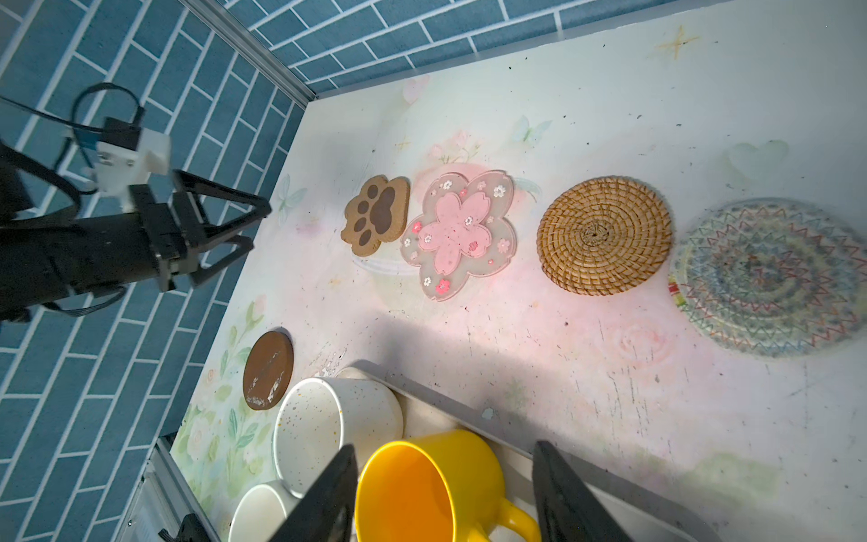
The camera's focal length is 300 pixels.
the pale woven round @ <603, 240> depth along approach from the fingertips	20.0 cm
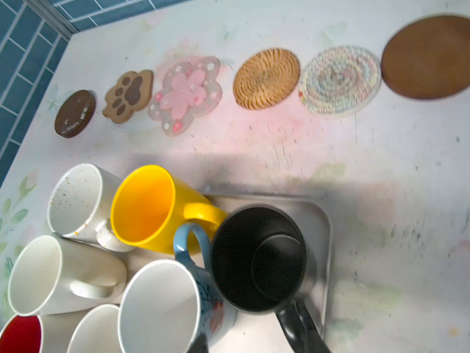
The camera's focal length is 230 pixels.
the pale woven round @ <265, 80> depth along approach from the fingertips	34.6 cm
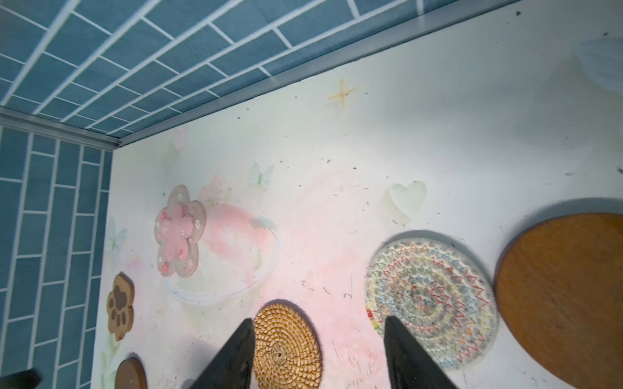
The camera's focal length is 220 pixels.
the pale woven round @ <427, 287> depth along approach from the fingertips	8.3 cm
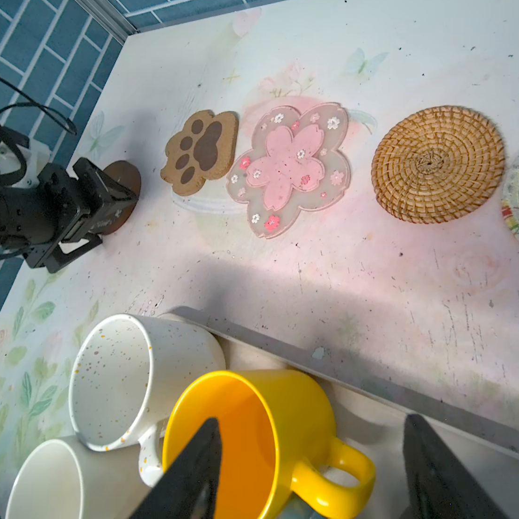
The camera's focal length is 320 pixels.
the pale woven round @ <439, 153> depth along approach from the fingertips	22.4 cm
